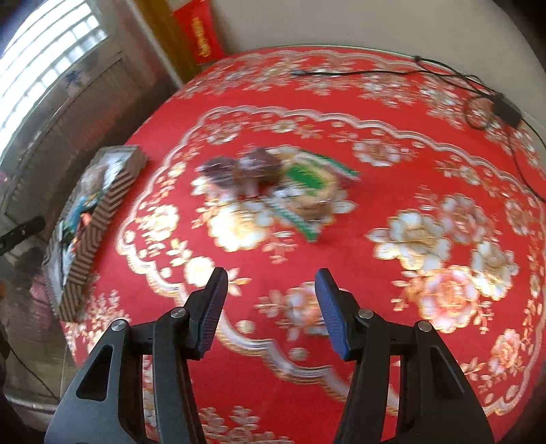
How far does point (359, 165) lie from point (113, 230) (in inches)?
13.34

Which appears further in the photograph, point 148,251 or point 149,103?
point 149,103

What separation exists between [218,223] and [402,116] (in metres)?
0.258

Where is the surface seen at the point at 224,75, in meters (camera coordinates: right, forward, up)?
(-0.108, 0.396, 0.346)

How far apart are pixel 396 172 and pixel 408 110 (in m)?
0.124

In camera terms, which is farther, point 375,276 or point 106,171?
point 106,171

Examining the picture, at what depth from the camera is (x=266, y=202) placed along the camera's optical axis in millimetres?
197

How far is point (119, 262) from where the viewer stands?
221mm

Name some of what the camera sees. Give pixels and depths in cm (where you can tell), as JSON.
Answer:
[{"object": "green-and-white packet", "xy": [307, 191], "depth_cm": 16.5}, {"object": "round table", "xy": [410, 143], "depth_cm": 18.5}, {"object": "adapter", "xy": [505, 109]}]

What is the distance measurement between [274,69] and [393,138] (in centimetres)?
29.6

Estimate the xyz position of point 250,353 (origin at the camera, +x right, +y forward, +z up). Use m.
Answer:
(-0.016, 0.141, -0.101)

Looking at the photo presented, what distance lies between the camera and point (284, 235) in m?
0.178

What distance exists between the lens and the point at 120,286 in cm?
20.4

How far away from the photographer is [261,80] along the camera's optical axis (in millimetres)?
328

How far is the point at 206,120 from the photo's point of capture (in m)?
0.303

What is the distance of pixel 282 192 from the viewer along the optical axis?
0.559 feet

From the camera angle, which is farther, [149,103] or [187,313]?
[149,103]

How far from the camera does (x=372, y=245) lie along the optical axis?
0.504 feet
